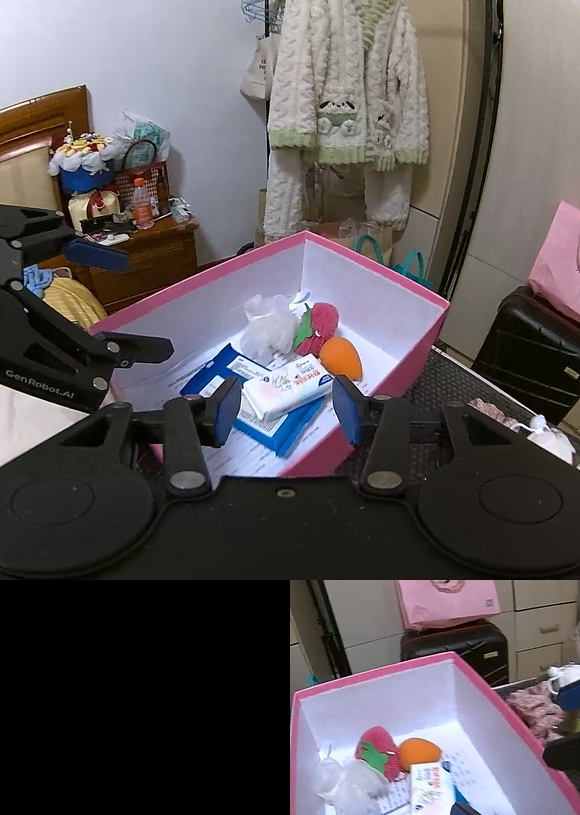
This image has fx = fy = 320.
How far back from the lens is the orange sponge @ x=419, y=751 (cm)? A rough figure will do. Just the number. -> 36
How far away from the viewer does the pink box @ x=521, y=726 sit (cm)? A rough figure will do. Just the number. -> 27
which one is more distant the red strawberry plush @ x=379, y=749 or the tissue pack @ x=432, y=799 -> red strawberry plush
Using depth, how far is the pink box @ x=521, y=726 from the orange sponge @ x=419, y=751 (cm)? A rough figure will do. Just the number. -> 14
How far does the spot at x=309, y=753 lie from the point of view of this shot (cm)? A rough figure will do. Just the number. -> 33
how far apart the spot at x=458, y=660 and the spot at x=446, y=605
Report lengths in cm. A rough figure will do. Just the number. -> 67
